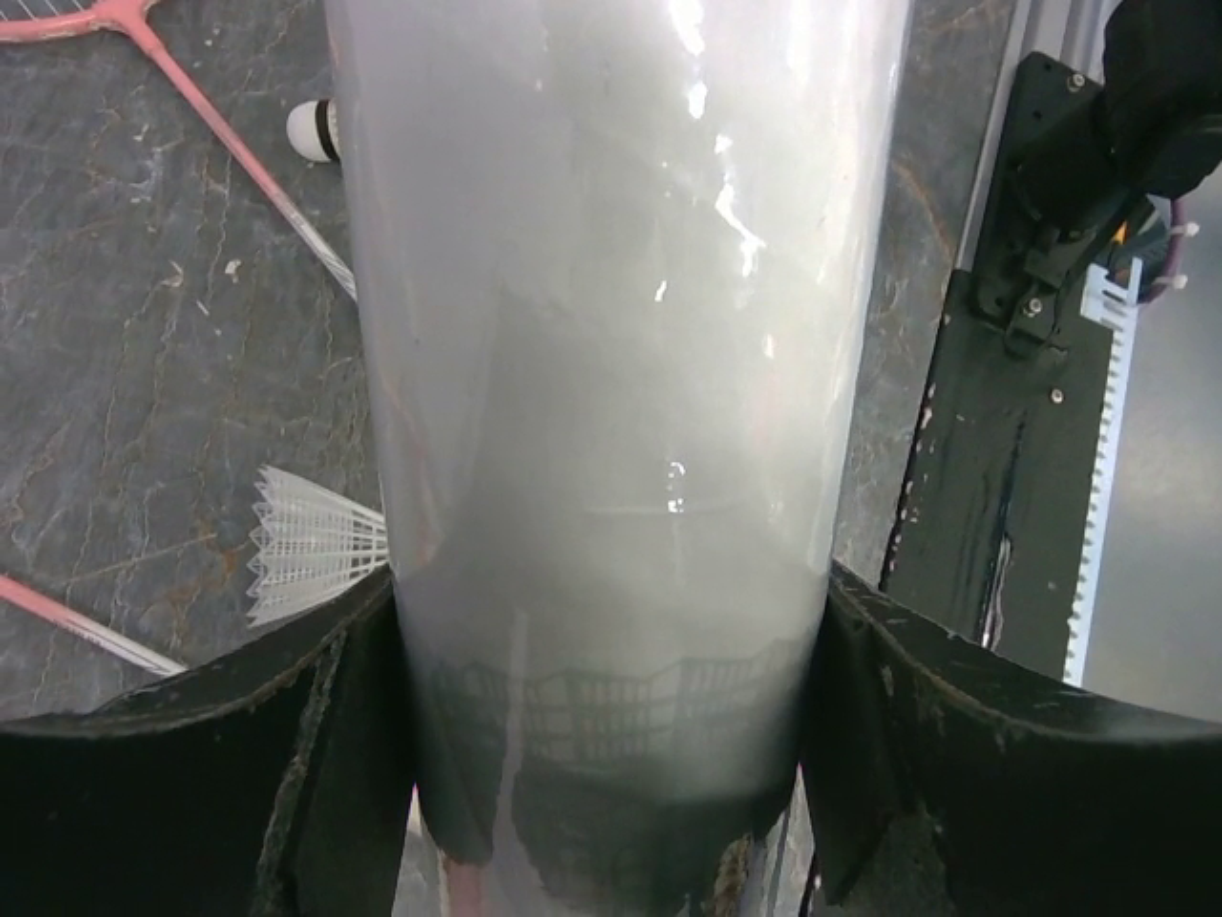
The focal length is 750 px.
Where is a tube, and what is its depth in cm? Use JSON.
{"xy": [617, 201], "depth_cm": 7.0}
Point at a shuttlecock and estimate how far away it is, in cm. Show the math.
Pixel: (312, 128)
Opposite edges: (313, 100), (313, 161)
Size in pixels = 161 − 100 = 61 px
True size ≈ 2.7 cm
Distance from the camera = focal length × true size ÷ size in pixels = 750 × 2.7 ÷ 61 = 33.2 cm
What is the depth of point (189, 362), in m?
0.327
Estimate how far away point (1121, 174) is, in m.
0.390
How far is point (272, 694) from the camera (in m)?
0.072
